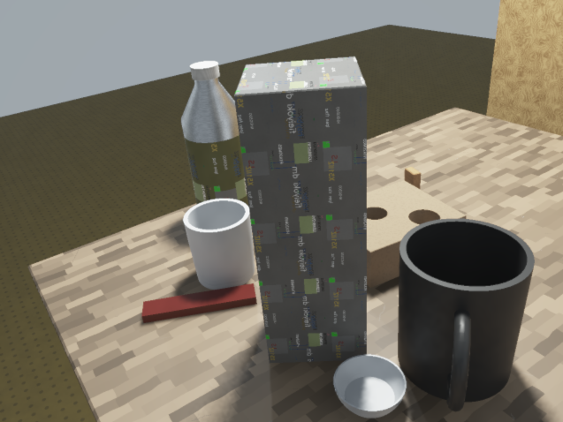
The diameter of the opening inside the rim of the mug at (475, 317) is 3.1 in.
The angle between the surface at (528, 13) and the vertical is 0°.
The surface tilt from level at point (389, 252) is 90°.
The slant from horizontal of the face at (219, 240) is 89°.
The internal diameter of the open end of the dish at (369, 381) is 2.0 in.
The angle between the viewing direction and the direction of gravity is 60°.
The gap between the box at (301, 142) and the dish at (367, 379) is 0.4 in.
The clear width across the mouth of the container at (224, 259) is 2.2 in.
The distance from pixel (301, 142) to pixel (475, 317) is 6.3 in.
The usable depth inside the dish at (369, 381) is 0.6 in.
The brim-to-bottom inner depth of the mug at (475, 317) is 3.8 in.
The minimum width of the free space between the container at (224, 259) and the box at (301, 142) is 1.7 in.
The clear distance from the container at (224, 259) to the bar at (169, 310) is 0.3 in.
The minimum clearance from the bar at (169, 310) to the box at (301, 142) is 0.6 in.
